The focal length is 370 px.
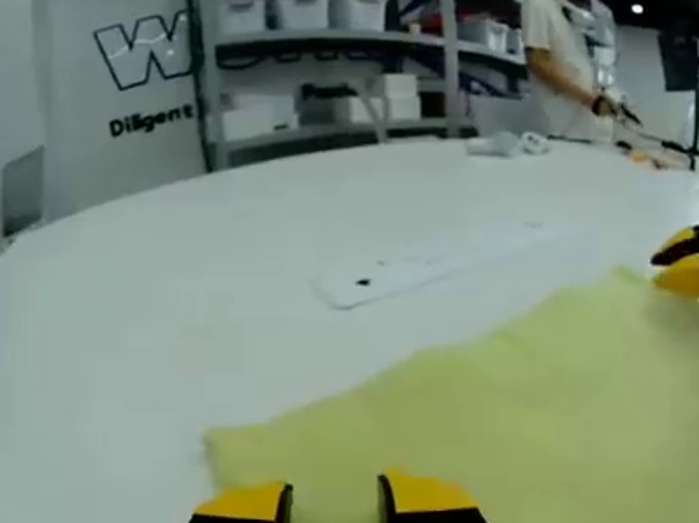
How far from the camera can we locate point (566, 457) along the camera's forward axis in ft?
0.41

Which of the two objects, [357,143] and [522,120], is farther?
[357,143]

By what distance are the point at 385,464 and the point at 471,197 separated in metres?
0.42

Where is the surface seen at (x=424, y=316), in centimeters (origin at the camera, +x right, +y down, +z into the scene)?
(4.8, 3.5, 23.7)

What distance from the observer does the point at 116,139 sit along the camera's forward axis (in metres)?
1.88

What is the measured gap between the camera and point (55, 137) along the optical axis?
164.8cm

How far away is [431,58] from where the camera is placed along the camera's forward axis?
9.109 ft

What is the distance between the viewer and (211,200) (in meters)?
0.54

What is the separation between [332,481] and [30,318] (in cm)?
33.2

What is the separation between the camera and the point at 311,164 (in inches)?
29.10

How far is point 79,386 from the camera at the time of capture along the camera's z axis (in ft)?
0.59

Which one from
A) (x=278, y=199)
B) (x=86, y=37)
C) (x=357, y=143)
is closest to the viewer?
(x=278, y=199)

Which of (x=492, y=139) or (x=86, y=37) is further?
(x=86, y=37)

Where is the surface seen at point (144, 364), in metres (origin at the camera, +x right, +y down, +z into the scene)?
(-0.128, 0.061, 0.202)

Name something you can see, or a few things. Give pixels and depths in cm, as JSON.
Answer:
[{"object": "yellow garment", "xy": [538, 432], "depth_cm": 13.9}, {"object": "white table", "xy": [115, 329], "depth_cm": 23.8}]

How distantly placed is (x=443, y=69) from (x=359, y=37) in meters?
1.39

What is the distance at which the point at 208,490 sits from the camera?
12.6 cm

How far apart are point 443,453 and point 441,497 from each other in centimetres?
5.6
